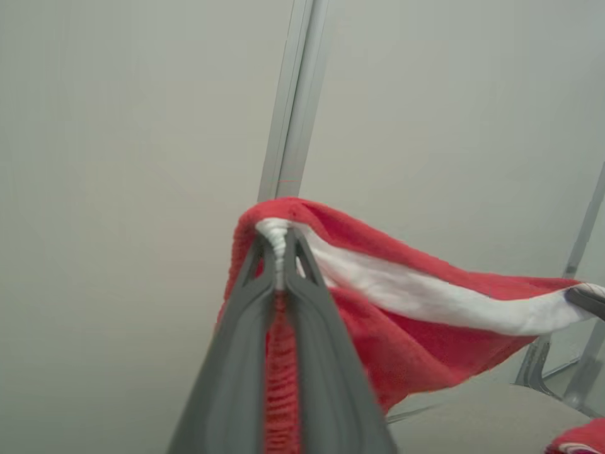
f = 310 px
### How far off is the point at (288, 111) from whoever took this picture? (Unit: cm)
45.6 cm, roughly.

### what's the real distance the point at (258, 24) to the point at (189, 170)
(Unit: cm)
Somewhere around 21.8 cm.

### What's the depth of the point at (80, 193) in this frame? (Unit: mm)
It's 349 mm away.

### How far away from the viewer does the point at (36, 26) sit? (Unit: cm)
The camera is 29.4 cm from the point at (36, 26).

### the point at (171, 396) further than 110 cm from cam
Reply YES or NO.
NO

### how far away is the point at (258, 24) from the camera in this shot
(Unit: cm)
40.3 cm or so.

